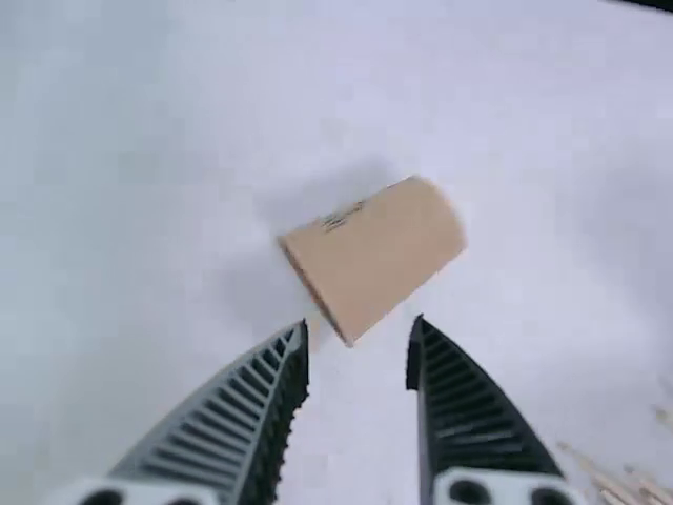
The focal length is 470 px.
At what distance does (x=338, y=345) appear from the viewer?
30.6 centimetres

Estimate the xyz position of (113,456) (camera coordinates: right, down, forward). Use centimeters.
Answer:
(-14.4, 12.9, 30.6)

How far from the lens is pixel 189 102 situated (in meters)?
0.366

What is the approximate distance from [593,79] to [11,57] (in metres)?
0.460

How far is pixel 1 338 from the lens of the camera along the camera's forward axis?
1.094 feet

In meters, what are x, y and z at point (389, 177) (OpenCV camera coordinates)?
(0.037, -0.055, 0.334)

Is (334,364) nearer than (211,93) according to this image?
Yes

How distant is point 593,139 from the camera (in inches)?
12.67

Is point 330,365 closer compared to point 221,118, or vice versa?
point 330,365

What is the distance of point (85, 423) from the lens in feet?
1.024

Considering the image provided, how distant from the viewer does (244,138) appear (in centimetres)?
35.3

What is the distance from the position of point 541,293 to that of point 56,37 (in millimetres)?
428

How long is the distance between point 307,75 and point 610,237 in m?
0.241

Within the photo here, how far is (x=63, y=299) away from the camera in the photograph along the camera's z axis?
33.5 cm

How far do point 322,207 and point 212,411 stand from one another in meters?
0.247

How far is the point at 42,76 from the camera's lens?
0.388 meters

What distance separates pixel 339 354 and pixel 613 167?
21.8 centimetres

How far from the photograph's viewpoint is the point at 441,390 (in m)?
0.101

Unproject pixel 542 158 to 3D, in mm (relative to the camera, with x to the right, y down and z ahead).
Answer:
(139, -66, 323)

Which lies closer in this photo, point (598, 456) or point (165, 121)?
point (598, 456)

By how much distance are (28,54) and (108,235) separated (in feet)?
0.612
